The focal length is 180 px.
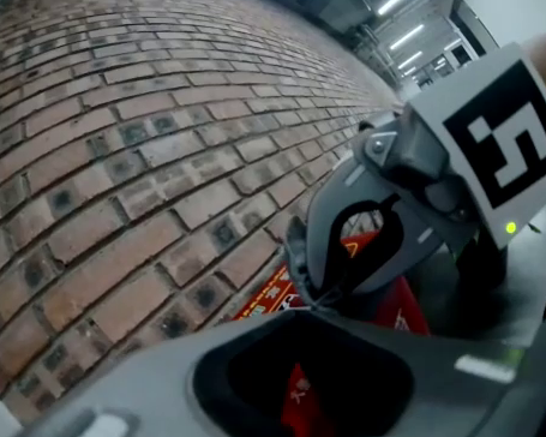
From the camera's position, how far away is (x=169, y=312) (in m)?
0.221

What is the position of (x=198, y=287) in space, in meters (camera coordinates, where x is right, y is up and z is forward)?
(-0.113, -0.103, 0.255)

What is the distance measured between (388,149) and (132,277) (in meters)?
0.308

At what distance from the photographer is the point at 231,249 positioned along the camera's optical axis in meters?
0.302

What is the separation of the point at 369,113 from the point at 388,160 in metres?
1.480

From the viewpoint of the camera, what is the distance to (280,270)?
0.975ft

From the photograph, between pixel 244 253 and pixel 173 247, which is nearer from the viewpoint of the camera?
pixel 173 247

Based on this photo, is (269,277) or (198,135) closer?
(269,277)

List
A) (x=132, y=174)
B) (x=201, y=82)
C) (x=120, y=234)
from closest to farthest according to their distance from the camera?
(x=120, y=234)
(x=132, y=174)
(x=201, y=82)

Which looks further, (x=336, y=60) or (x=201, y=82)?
(x=336, y=60)

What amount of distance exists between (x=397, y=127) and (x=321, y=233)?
8.0cm

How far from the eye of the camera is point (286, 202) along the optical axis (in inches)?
15.85

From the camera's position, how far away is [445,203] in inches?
2.97

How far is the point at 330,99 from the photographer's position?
2.587 feet

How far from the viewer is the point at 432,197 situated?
7.8cm

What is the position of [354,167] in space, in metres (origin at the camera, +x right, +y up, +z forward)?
(0.049, 0.032, 0.102)

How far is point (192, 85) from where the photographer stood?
361mm

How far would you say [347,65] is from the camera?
1534 millimetres

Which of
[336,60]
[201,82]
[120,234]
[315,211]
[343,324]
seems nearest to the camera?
[343,324]

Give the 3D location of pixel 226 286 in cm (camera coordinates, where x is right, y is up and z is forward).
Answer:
(-7.6, -10.8, 27.7)

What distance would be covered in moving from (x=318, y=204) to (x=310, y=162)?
423 mm

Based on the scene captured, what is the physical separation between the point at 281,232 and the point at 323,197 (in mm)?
260

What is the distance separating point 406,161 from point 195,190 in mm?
303
